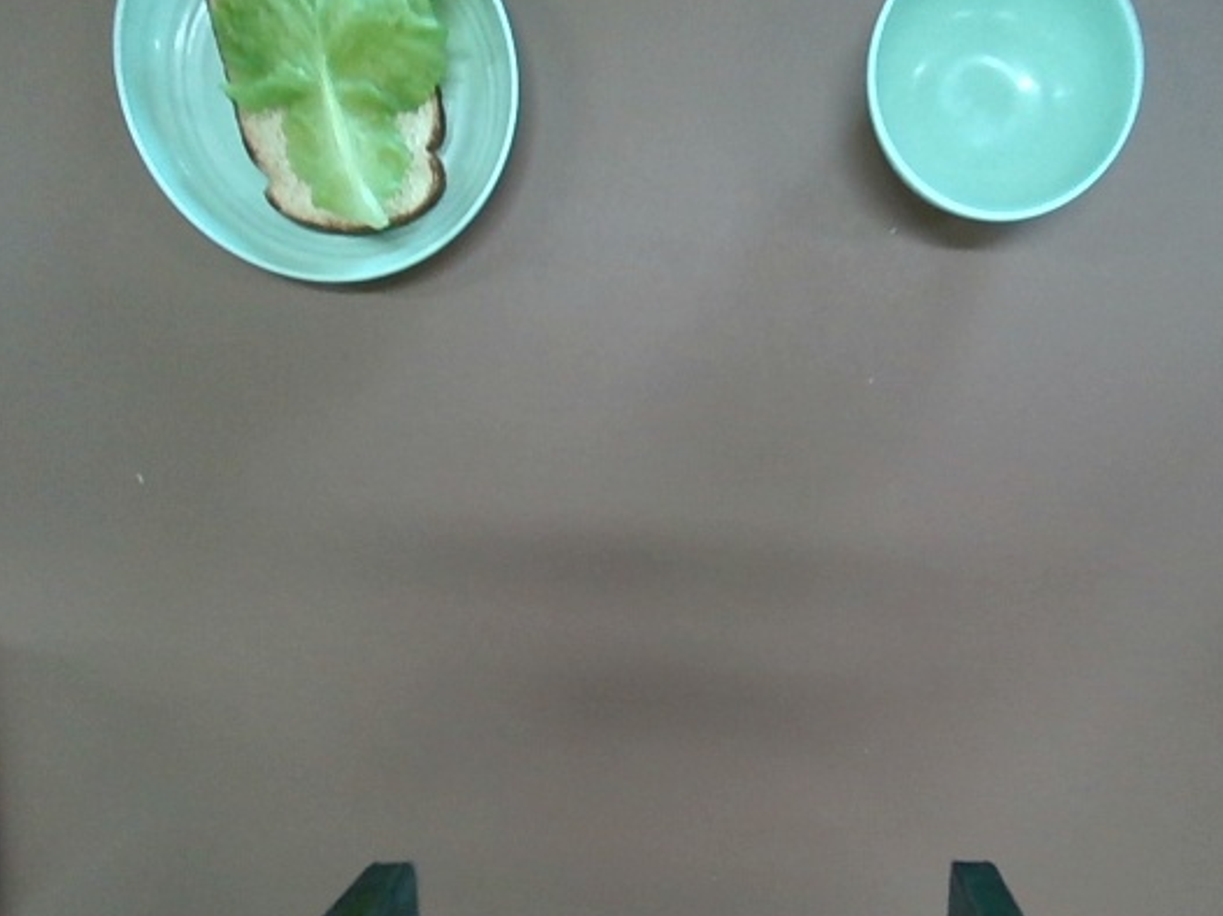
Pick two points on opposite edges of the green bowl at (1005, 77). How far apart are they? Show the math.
Physical span ≈ 13.2 cm
Edges: (868, 97), (1140, 97)
Span in the image = 1140 − 868 = 272 px
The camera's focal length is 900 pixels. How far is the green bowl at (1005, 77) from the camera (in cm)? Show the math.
Distance = focal length × physical span / span in the image = 900 × 13.2 / 272 = 43.7 cm
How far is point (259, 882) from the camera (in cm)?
55.5
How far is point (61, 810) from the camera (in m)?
0.543
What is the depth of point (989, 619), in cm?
53.7
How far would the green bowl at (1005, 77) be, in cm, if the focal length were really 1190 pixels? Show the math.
Distance = focal length × physical span / span in the image = 1190 × 13.2 / 272 = 57.8 cm
